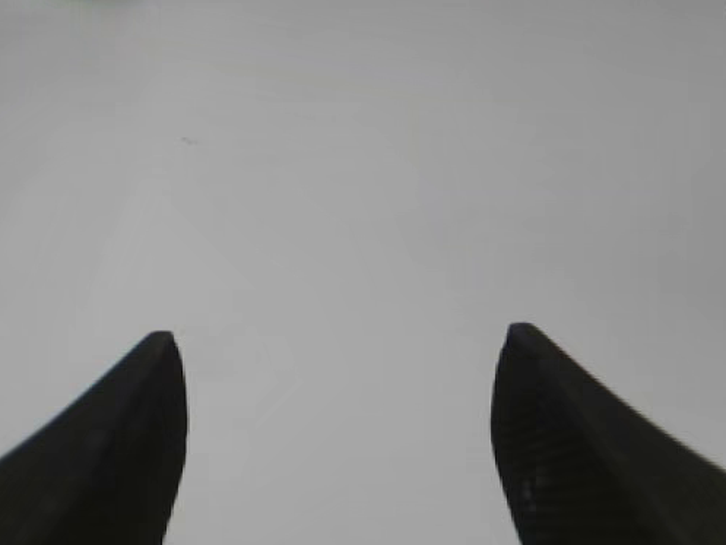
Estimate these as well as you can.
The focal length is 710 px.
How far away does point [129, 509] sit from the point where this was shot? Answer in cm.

About 9.3 cm.

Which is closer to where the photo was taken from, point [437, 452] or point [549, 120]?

The nearer one is point [437, 452].

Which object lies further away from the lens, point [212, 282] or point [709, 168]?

Point [709, 168] is the farther one.

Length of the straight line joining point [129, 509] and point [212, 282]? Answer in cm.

Looks like 31.4 cm.

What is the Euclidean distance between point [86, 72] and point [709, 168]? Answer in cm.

Approximately 43.0 cm.

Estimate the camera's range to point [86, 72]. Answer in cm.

Roughly 50.0 cm.

